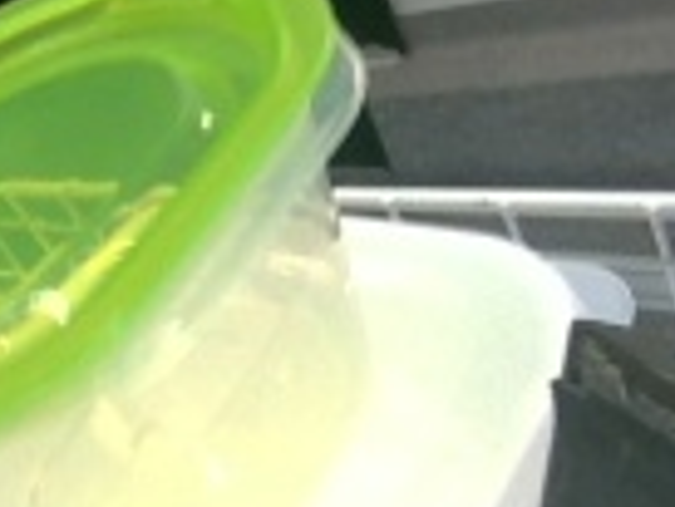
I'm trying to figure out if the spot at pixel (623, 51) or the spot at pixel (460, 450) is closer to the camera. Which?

spot at pixel (460, 450)

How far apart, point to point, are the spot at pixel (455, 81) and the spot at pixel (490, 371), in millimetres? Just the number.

1809

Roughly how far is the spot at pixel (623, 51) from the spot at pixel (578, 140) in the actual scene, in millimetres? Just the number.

196

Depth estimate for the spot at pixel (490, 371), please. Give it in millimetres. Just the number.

169

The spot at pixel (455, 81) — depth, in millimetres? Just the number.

1943

